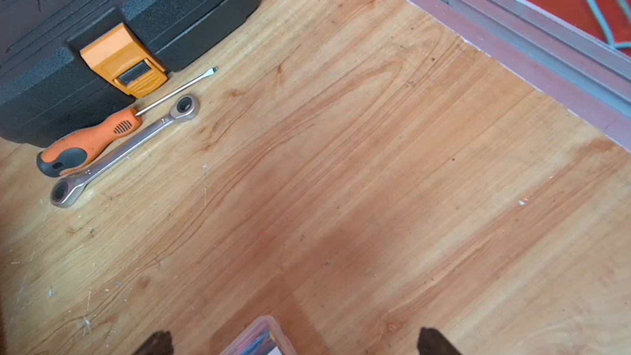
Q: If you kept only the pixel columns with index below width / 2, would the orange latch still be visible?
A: yes
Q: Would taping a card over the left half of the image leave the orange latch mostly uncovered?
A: no
